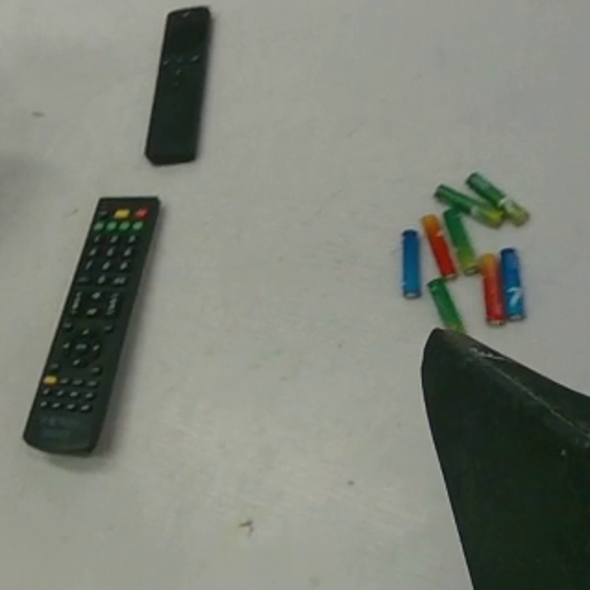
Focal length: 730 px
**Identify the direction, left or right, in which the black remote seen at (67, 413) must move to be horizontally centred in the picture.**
right

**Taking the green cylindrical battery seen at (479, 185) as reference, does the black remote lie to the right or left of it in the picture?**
left

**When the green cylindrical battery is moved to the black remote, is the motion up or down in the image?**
down

